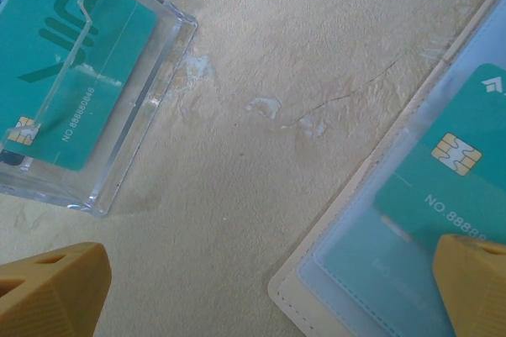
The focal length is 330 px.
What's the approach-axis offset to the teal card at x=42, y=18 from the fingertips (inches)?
3.0
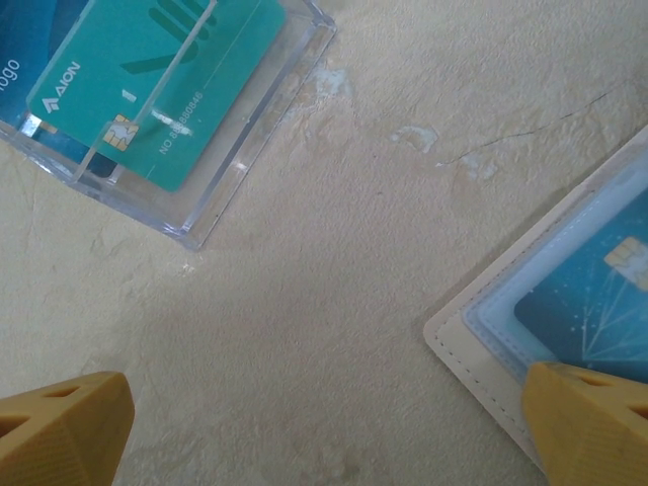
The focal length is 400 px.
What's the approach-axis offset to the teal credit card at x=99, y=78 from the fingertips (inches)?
2.9
